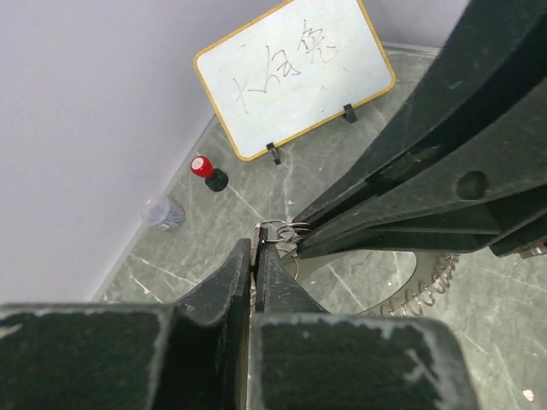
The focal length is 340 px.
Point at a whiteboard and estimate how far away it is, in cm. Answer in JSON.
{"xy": [284, 74], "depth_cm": 57.5}
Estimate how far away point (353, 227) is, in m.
0.128
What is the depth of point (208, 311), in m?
0.073
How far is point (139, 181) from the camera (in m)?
0.657
